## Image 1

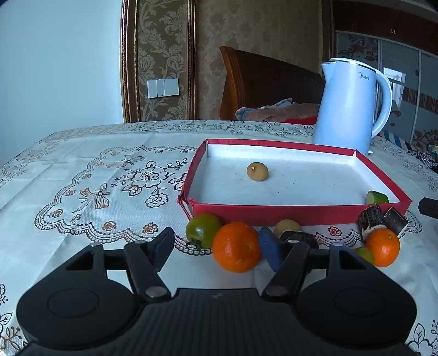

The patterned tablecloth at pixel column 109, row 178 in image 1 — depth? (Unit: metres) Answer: 0.306 metres.
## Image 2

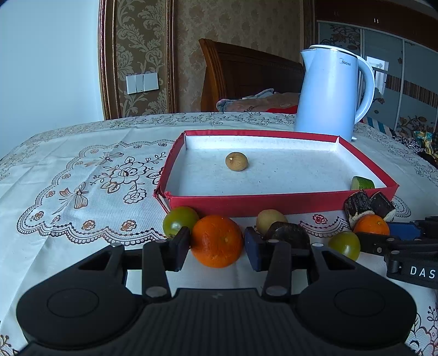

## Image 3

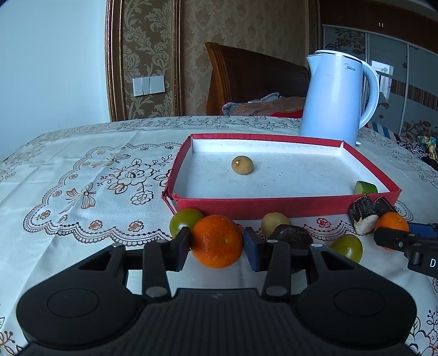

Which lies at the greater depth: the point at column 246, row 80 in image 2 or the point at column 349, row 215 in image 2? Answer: The point at column 246, row 80 in image 2.
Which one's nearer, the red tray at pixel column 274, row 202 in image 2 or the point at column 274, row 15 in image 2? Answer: The red tray at pixel column 274, row 202 in image 2.
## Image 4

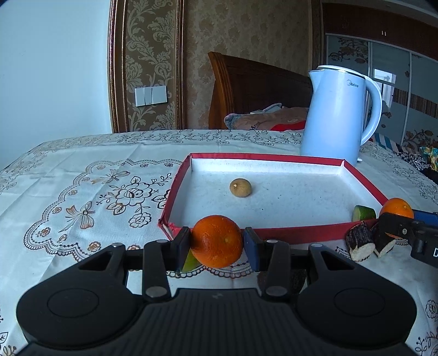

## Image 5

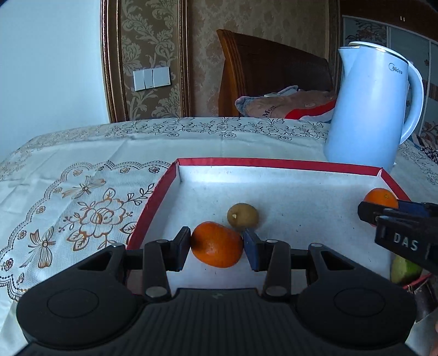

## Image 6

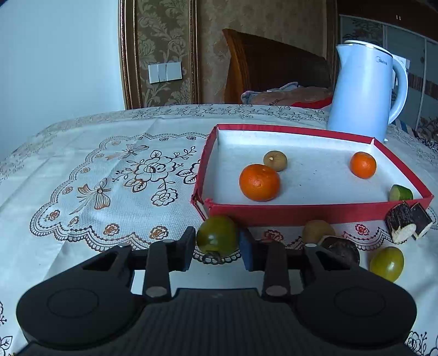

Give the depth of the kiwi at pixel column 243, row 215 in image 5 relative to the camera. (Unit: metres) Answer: 0.196 metres.
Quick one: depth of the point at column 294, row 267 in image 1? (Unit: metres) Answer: 0.073 metres.
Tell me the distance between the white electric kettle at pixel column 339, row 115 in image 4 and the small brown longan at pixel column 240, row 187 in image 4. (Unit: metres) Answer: 0.284 metres.
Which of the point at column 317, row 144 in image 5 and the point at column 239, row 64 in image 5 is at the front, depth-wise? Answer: The point at column 317, row 144 in image 5.
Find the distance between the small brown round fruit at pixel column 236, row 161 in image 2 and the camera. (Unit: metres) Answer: 0.290 metres.
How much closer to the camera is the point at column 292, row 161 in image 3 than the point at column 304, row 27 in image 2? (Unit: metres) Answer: 1.667 metres.
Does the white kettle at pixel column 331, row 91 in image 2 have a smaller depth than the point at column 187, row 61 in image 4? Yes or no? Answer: Yes.
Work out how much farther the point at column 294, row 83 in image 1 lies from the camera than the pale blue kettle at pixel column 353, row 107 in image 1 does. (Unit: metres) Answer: 1.307 metres.
